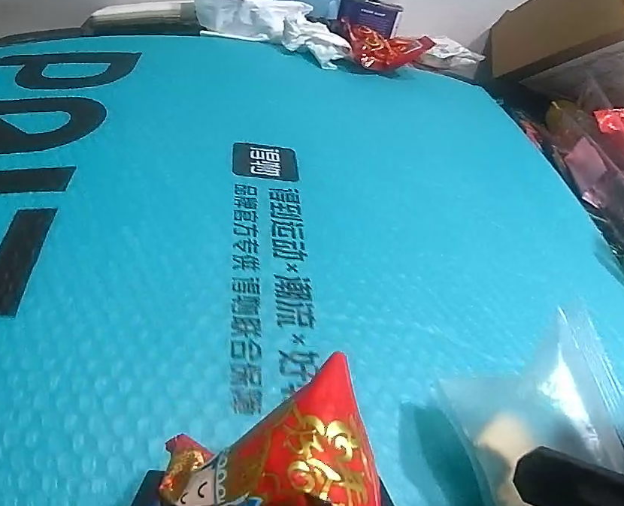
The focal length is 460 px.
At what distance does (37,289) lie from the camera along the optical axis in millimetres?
170

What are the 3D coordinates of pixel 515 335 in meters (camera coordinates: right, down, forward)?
(0.102, 0.036, 0.213)

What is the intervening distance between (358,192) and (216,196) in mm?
82

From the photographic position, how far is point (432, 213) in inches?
10.66

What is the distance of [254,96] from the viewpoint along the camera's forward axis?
1.105 ft

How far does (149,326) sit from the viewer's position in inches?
6.65

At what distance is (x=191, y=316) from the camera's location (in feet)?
0.581

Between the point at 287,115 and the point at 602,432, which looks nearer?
the point at 602,432

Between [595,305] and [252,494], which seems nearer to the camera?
[252,494]

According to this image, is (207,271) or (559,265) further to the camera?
(559,265)

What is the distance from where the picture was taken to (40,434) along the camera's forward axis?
0.126 metres

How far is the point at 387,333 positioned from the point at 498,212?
0.490 ft

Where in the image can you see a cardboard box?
(615, 24)

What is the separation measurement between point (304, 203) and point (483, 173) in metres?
0.159

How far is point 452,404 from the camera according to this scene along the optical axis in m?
0.169

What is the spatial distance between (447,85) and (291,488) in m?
0.478

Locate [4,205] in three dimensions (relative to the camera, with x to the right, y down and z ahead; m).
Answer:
(-0.157, -0.034, 0.204)

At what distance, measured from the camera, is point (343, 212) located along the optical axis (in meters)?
0.251
